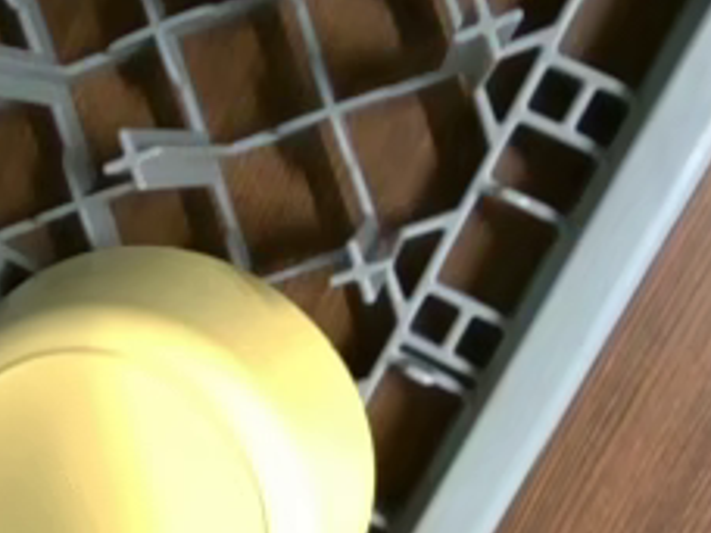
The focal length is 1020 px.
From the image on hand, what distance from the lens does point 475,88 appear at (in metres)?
0.28

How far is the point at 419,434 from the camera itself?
302 mm

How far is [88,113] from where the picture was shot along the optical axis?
0.992 feet

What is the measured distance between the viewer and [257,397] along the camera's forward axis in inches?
8.59

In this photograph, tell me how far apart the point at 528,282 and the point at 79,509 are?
0.456 feet

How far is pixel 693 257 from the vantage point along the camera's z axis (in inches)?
11.78

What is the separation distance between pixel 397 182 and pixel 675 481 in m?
0.12

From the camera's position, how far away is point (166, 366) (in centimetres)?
21.3

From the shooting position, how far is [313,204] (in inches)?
11.90

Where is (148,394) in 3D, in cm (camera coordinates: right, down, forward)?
(-4.5, 2.7, 21.2)

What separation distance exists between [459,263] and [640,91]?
2.51 inches

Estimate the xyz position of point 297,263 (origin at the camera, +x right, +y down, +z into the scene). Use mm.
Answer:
(-18, -1, 303)

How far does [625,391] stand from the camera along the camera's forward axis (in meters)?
0.30

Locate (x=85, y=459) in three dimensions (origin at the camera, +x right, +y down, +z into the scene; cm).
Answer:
(-5.9, 4.2, 21.4)

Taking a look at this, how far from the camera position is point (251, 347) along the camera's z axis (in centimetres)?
23.0

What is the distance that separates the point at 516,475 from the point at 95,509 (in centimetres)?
11.7

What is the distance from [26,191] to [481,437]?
6.09 inches

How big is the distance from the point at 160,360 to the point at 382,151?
0.367 ft
